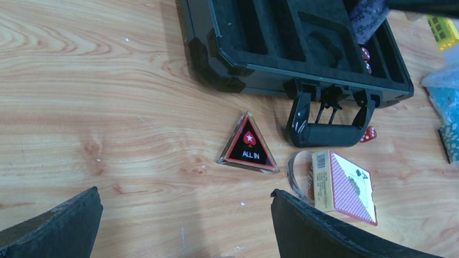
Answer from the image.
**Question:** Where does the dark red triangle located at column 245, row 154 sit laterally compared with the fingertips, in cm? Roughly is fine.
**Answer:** That's 6 cm to the right.

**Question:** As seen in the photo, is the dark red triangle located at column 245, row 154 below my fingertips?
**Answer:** No.

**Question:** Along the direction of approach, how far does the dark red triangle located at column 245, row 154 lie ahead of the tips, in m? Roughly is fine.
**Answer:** Approx. 0.11 m.

